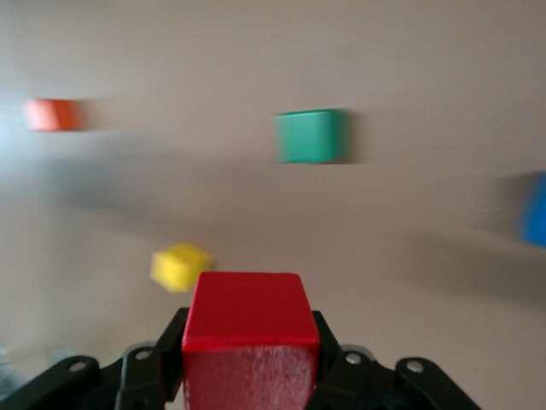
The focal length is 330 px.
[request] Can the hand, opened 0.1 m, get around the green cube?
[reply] yes
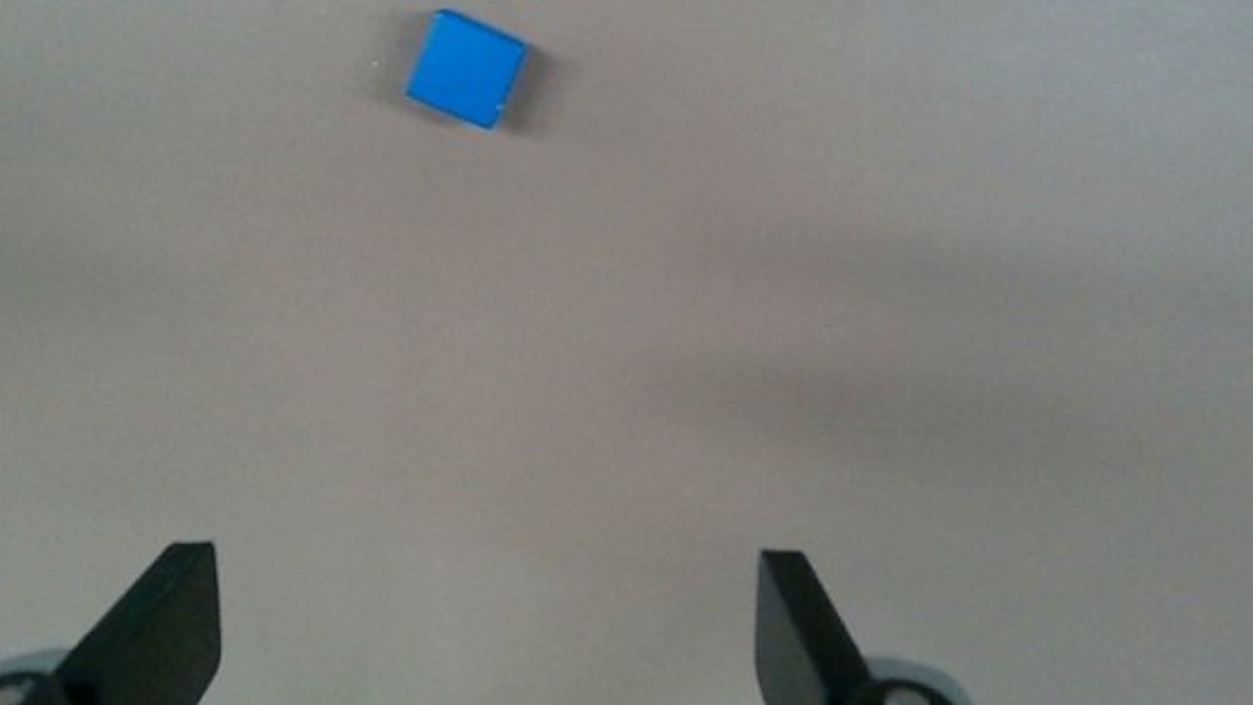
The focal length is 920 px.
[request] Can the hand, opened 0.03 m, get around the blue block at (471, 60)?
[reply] no
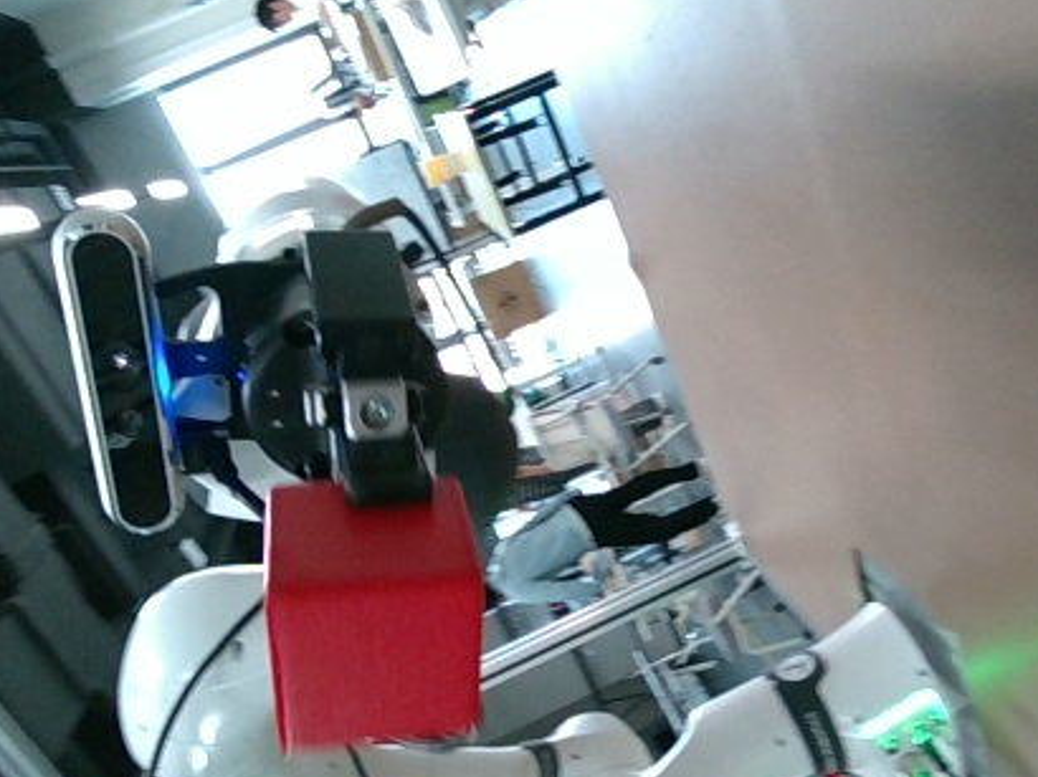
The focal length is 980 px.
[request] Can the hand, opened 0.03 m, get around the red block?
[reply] no
